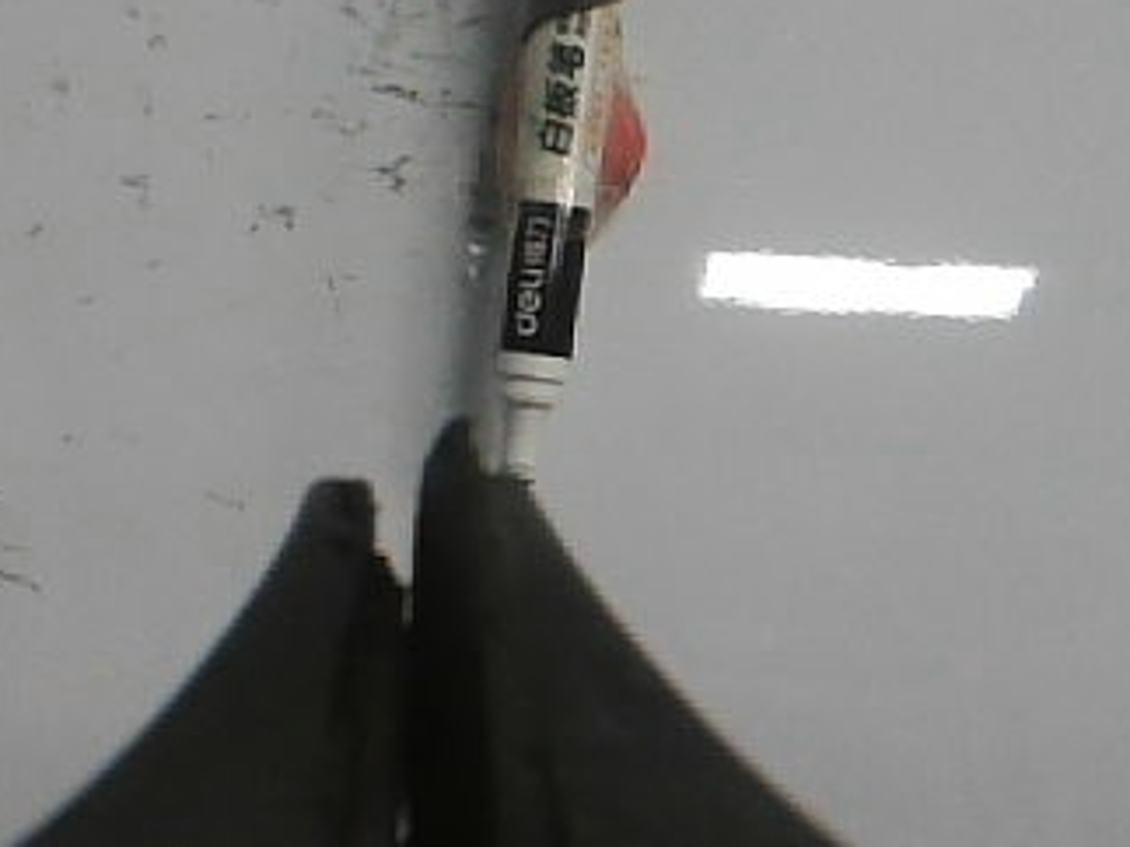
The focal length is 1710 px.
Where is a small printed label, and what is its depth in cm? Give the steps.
Position in the image: (551, 232)
Endpoints: (535, 351), (553, 205)
Size in the image = sqrt((553 - 535)^2 + (351 - 205)^2) = 147 px
Actual size ≈ 2.7 cm
Depth = focal length * actual size / size in the image = 1710 * 2.7 / 147 = 31.4 cm
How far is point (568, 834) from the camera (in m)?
0.074
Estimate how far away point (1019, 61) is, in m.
0.349
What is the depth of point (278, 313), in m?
0.335
